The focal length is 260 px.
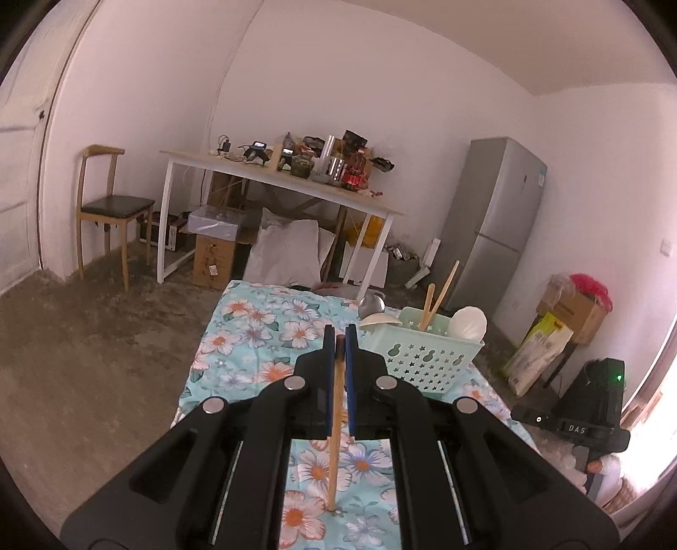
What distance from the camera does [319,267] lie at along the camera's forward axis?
1.743 m

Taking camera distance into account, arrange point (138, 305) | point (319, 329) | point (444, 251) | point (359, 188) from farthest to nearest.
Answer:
point (444, 251)
point (359, 188)
point (138, 305)
point (319, 329)

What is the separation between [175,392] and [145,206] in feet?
3.193

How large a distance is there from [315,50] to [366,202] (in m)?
1.947

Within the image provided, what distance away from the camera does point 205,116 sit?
1.884 m

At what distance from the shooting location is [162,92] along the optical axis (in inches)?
46.12

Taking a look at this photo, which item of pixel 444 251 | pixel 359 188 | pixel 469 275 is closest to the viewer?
pixel 359 188

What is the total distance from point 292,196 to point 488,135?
211.2cm

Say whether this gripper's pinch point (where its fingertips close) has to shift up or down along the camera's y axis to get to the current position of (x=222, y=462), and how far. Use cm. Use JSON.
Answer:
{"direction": "down", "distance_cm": 1.9}

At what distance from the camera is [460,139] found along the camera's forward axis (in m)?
2.167

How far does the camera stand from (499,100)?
2005 millimetres

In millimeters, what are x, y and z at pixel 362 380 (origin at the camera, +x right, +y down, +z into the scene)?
(8, 39, 86)

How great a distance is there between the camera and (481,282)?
204.7cm

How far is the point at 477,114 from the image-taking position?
207.0 cm

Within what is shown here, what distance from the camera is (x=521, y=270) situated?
202.5 cm

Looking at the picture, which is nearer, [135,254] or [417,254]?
[135,254]

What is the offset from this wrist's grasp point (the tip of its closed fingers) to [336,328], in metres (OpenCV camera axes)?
(-0.007, 0.079, 0.371)

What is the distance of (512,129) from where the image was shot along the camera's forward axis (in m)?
2.115

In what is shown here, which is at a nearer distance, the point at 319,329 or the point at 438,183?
the point at 319,329

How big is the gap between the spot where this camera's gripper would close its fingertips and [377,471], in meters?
0.240

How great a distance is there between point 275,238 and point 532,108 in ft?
10.555

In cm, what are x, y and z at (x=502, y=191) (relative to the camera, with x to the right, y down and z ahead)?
(132.1, -64.0, 175.9)

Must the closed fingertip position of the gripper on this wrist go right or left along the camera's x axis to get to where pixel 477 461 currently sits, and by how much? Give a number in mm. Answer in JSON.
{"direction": "right", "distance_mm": 34}

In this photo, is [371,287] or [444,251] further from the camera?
[444,251]

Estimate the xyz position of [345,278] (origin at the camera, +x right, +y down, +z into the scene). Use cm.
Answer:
(3.6, 6.2, 180.9)

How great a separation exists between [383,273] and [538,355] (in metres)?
1.319

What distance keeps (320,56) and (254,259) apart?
6.566 feet
